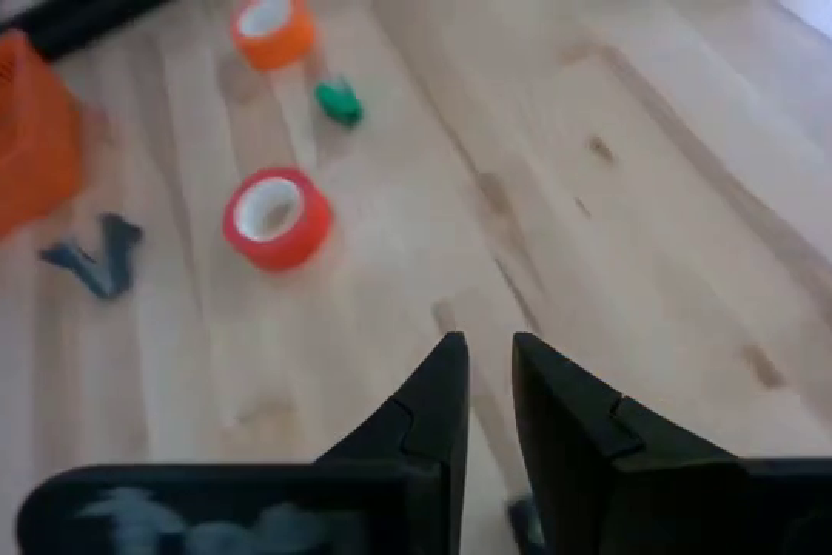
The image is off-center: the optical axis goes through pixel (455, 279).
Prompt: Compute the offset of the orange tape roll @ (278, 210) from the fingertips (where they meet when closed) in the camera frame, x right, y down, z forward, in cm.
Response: -11.8, -5.7, 20.1

